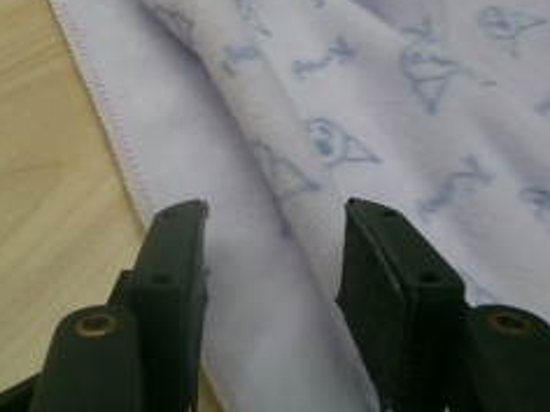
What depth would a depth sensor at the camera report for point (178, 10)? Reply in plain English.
The camera sees point (178, 10) at a depth of 14.5cm.
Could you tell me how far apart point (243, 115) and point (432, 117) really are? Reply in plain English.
From point (243, 115) to point (432, 117) it is 7.7cm.
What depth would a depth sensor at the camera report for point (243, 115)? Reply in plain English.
Seen from the camera, point (243, 115) lies at a depth of 12.8cm.
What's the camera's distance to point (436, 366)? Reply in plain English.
Point (436, 366) is at a depth of 7.6cm.
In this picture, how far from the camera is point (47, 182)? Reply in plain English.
Point (47, 182) is at a depth of 12.8cm.
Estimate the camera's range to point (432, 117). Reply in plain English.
In this image, the depth of point (432, 117) is roughly 17.5cm.
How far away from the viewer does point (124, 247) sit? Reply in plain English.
Point (124, 247) has a depth from the camera of 12.5cm.
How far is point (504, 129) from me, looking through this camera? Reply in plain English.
From where the picture was taken, point (504, 129) is about 18.2cm away.
